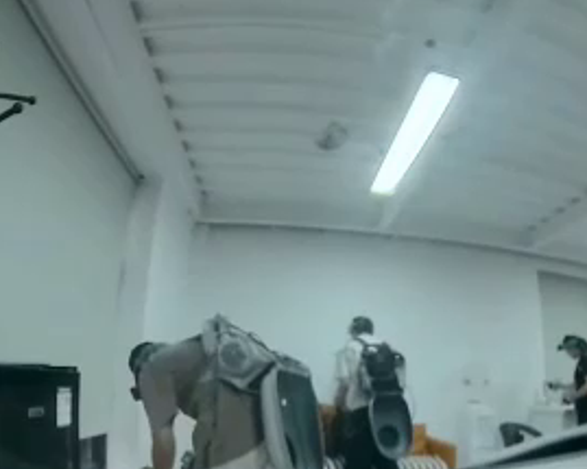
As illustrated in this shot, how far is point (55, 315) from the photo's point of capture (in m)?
1.50

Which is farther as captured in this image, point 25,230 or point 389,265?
point 389,265

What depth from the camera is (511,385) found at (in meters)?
2.92

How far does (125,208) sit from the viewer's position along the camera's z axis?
242.2 centimetres

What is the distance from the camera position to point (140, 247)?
2.38m

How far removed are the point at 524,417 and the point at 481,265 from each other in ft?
5.96

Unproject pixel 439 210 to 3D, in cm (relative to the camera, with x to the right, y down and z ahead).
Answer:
(155.3, -31.8, 351.1)

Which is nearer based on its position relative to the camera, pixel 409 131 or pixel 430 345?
pixel 409 131

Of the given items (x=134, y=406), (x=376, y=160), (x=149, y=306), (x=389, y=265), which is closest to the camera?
(x=134, y=406)

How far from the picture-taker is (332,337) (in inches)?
119.49

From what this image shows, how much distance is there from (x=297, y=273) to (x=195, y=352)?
2.26m

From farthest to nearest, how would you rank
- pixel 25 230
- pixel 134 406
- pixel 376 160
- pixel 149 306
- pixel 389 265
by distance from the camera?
1. pixel 389 265
2. pixel 376 160
3. pixel 149 306
4. pixel 134 406
5. pixel 25 230

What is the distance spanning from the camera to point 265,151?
2.90m

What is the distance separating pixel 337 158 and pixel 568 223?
100.09 inches

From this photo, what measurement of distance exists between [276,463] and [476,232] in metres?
3.62

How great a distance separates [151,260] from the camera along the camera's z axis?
2.35 meters

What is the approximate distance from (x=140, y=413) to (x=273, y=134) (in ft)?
7.46

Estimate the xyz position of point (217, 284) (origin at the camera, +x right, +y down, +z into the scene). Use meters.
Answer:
(-0.750, 0.466, 3.205)

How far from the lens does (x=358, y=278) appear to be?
334.2 centimetres

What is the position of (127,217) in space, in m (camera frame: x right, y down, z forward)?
(-1.241, -0.186, 2.451)

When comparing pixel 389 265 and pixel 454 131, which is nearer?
pixel 454 131

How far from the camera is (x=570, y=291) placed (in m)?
3.63

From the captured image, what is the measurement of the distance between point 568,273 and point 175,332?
4794mm
